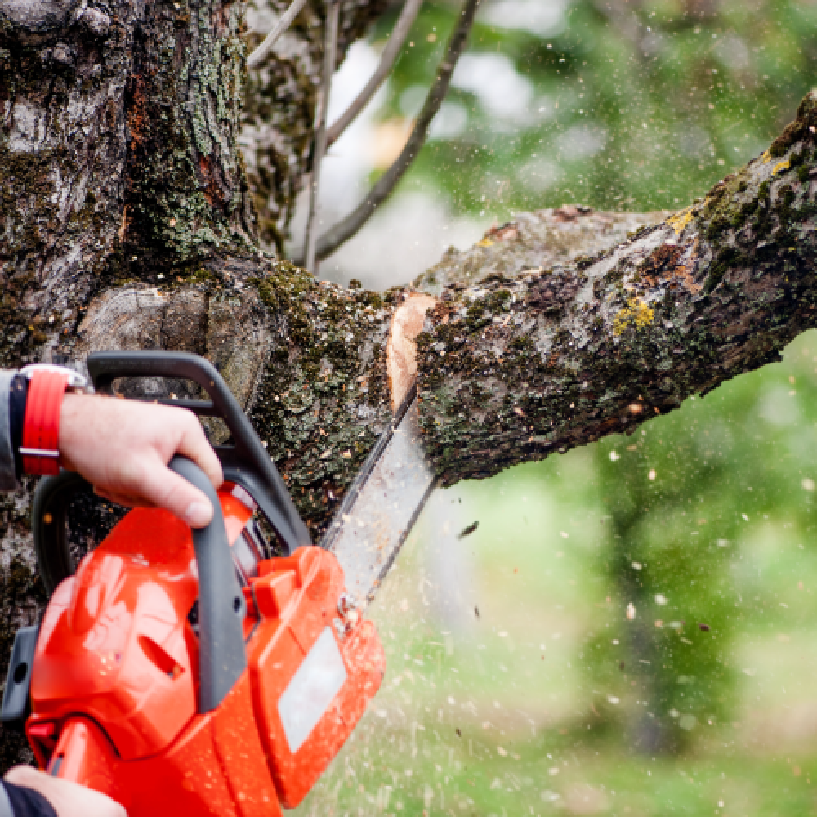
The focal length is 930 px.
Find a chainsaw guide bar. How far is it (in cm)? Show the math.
Pixel: (381, 505)
Edges: (350, 602), (415, 384)
Size in the image = √((415 − 350)² + (602 − 384)²) = 227 px
Real size ≈ 16.8 cm
Distance from the camera = focal length × real size / size in the image = 930 × 16.8 / 227 = 68.8 cm
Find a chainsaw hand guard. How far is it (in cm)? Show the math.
Pixel: (229, 410)
Edges: (136, 352), (311, 543)
Size in the image = √((311 − 136)² + (543 − 352)²) = 259 px
Real size ≈ 14.7 cm
Distance from the camera = focal length × real size / size in the image = 930 × 14.7 / 259 = 52.8 cm
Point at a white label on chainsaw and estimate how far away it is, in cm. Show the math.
Pixel: (311, 690)
Edges: (290, 750), (334, 636)
Size in the image = √((334 − 290)² + (750 − 636)²) = 122 px
Real size ≈ 6.7 cm
Distance from the camera = focal length × real size / size in the image = 930 × 6.7 / 122 = 51.1 cm
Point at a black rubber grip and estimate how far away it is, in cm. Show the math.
Pixel: (216, 600)
Edges: (193, 463), (223, 698)
Size in the image = √((223 − 193)² + (698 − 463)²) = 237 px
Real size ≈ 12.0 cm
Distance from the camera = focal length × real size / size in the image = 930 × 12.0 / 237 = 47.1 cm
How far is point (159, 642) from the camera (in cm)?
46.1
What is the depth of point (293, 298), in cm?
67.9
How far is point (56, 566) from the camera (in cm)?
53.5
